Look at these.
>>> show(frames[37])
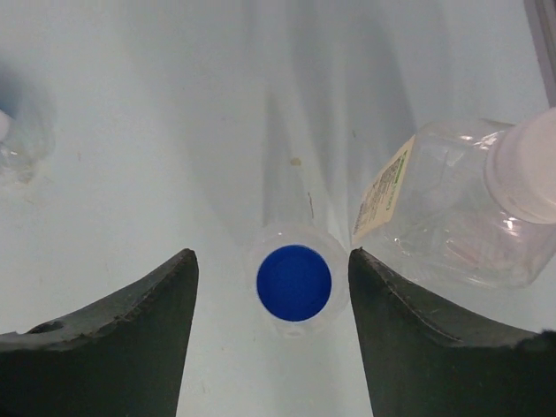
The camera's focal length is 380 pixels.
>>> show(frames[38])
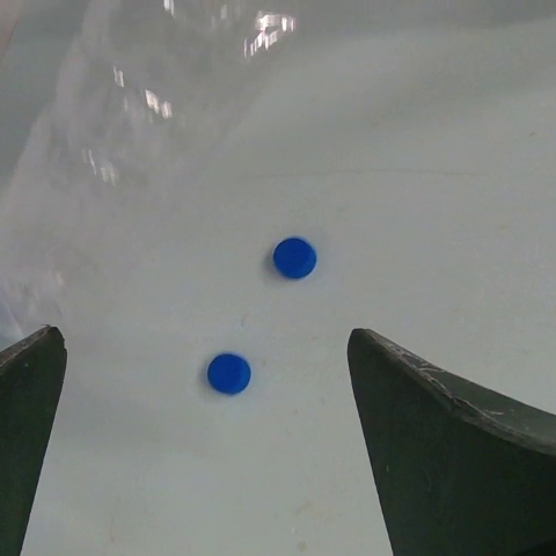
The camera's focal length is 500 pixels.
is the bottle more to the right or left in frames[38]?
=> left
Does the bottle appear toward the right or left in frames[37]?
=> right
